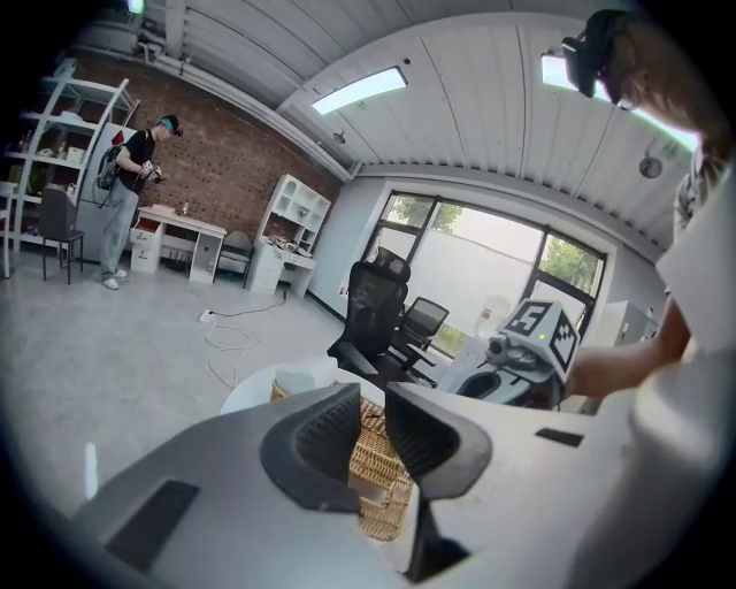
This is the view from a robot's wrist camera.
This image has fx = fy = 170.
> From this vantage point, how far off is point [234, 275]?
The depth is 101.5 inches.
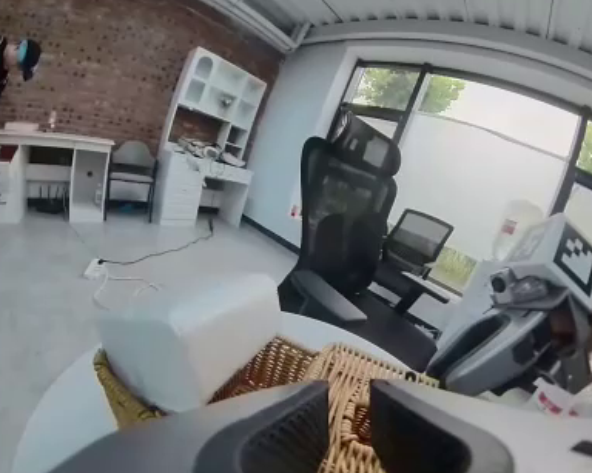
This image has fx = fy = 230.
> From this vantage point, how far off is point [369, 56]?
The depth is 93.5 inches.
